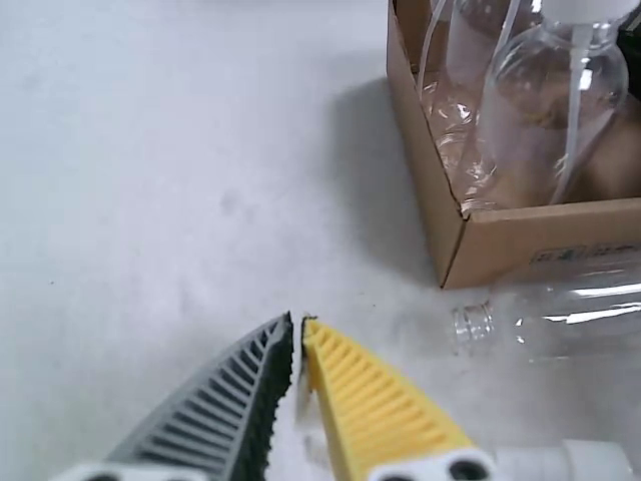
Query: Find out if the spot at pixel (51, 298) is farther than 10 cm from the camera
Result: Yes
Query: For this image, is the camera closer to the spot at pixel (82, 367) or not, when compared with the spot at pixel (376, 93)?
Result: Yes
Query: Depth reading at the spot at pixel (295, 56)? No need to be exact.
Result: Around 29 cm
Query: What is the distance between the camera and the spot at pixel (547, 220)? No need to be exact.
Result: Around 15 cm
